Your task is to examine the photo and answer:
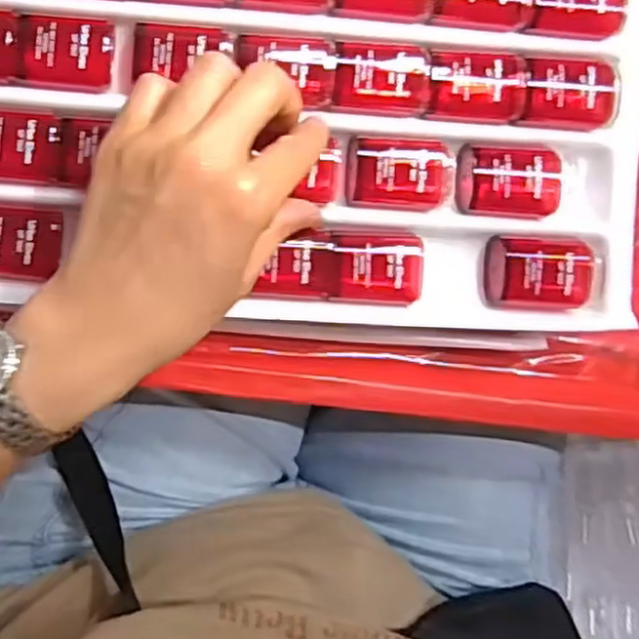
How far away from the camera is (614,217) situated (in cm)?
34.4

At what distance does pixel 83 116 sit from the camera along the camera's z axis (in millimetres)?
282

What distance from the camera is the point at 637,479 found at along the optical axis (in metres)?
0.659

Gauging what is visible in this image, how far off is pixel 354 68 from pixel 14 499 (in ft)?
1.038

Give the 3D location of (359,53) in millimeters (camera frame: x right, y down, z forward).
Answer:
(16, -117, 296)

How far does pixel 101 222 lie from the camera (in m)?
0.241

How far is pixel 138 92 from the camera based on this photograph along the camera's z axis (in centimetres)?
25.3

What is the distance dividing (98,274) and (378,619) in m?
0.213

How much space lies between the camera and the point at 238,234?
0.776ft

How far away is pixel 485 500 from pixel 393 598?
0.094 meters

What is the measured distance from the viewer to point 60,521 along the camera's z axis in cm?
39.4

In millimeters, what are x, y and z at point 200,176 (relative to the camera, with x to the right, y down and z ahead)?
(-41, -50, 231)

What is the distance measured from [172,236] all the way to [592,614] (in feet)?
1.881

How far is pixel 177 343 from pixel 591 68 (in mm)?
219

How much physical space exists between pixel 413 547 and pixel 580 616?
0.287m

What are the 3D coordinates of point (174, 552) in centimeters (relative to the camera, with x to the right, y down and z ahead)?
(-7.5, 11.0, 36.2)

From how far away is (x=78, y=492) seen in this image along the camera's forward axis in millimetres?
384

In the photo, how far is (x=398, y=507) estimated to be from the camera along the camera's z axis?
455mm
